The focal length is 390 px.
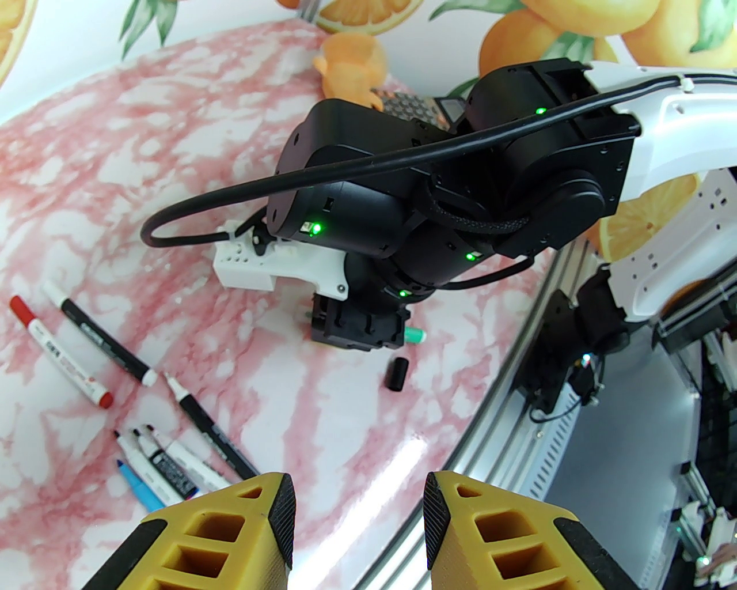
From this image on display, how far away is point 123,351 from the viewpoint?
0.267 metres

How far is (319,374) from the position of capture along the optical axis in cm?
34.1

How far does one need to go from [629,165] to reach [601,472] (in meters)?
0.456

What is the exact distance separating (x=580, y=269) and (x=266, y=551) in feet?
2.199

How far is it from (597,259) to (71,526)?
0.856 meters

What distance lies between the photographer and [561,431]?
41.4 cm

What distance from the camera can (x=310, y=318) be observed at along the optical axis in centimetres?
36.2

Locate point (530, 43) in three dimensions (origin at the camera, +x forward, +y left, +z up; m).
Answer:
(0.500, -0.292, 0.431)

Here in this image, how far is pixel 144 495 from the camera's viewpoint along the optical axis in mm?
225

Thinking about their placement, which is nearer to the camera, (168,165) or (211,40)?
(168,165)

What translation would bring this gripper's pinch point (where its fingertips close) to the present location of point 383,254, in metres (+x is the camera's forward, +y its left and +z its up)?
(0.098, -0.018, 0.066)

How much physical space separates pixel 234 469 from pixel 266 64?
22.79 inches

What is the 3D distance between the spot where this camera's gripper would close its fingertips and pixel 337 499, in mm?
236

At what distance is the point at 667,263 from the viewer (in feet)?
0.880

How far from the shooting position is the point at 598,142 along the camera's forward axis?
0.399ft

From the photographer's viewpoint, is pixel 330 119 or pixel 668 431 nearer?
pixel 330 119

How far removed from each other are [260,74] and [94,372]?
48.6 centimetres

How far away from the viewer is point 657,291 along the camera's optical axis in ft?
0.946

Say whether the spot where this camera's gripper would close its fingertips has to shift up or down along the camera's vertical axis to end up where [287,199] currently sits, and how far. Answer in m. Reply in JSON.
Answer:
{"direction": "up", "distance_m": 0.088}

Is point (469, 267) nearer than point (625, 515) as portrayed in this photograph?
Yes

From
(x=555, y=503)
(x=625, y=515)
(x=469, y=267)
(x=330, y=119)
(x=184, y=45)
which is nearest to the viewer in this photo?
(x=330, y=119)

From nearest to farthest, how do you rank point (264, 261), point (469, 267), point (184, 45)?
1. point (469, 267)
2. point (264, 261)
3. point (184, 45)

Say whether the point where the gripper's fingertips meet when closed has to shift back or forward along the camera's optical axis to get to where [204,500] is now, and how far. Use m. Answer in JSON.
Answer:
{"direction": "back", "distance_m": 0.022}

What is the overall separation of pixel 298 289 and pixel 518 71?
0.280 metres

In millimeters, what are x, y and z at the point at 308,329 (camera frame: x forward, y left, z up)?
(356, 46, -31)

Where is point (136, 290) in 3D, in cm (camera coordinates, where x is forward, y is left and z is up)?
(30.8, 20.0, 0.5)

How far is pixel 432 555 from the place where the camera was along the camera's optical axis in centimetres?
7.7
